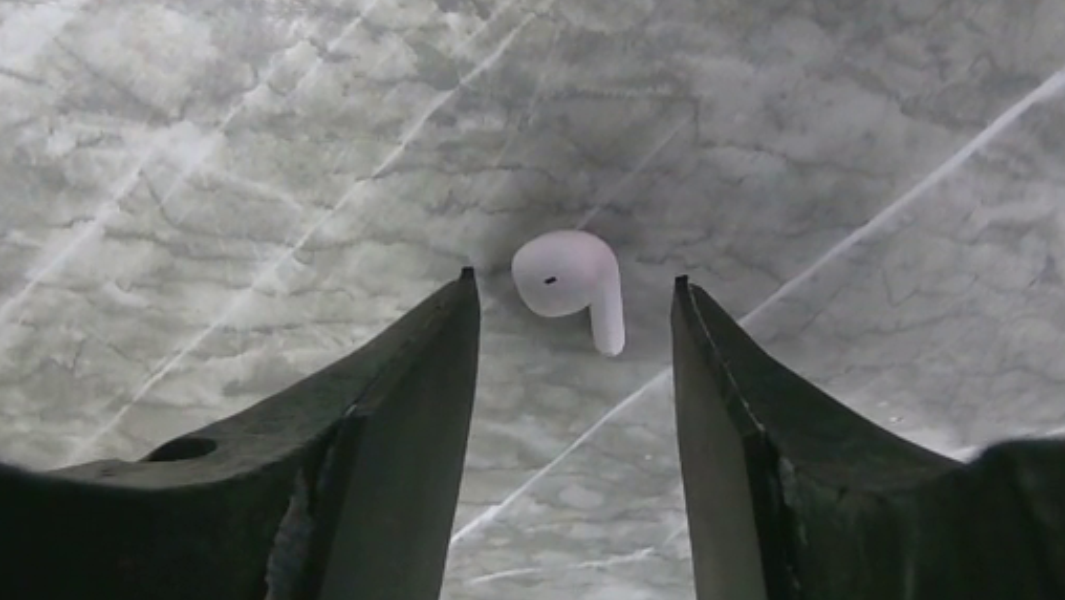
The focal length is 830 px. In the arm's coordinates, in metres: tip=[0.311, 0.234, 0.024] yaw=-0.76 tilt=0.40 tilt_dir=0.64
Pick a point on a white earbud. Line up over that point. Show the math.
White earbud: pixel (564, 273)
Spot straight below the gripper: (569, 280)
Gap right in the image ≈ -0.001 m
Gap up in the image ≈ 0.001 m
Image right, in the arm's axes = (cos(yaw), sin(yaw)) = (cos(-0.76), sin(-0.76)) = (0.725, -0.689)
Image up, in the arm's axes = (-sin(yaw), cos(yaw)) = (0.689, 0.725)
Move = gap right * image right + gap up * image up = -0.001 * (0.725, -0.689) + 0.001 * (0.689, 0.725) = (0.000, 0.001) m
New position = tip + move = (0.311, 0.234) + (0.000, 0.001) = (0.311, 0.235) m
Distance to move = sqrt(0.000^2 + 0.001^2) = 0.001 m
Lined up before moving (within 0.02 m)? 0.001 < 0.02, so yes
